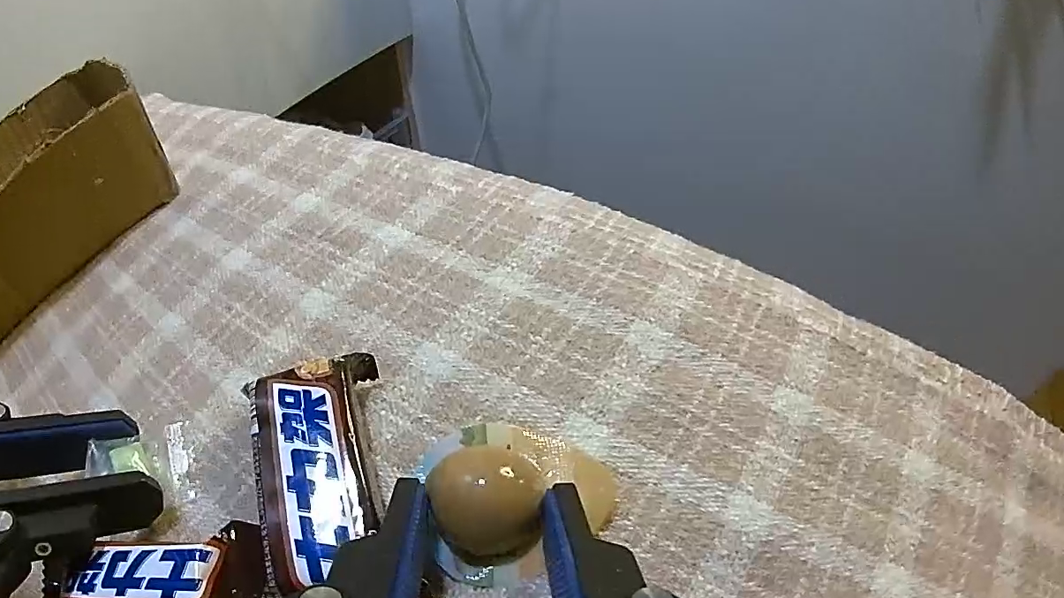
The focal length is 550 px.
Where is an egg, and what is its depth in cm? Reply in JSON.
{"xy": [486, 490], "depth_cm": 11.6}
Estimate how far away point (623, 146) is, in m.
0.610
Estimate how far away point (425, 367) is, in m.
0.159
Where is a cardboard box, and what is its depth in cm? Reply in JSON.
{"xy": [74, 168], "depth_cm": 18.0}
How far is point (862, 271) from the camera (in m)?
0.512
